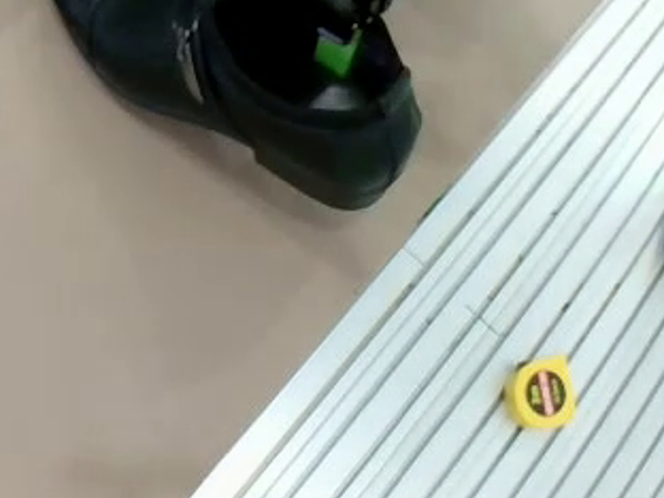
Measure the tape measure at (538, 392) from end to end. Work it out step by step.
Physical size ≈ 5.5 cm
Opposite edges: (533, 363), (546, 428)
Apparent size = sqrt((546 - 533)^2 + (428 - 363)^2) = 66 px
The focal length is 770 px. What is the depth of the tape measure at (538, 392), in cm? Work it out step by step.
Distance = focal length * physical size / apparent size = 770 * 5.5 / 66 = 64.2 cm
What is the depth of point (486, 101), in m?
0.52
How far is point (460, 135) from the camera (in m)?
0.51
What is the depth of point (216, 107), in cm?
39.6
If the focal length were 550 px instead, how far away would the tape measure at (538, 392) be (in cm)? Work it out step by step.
Distance = focal length * physical size / apparent size = 550 * 5.5 / 66 = 45.8 cm
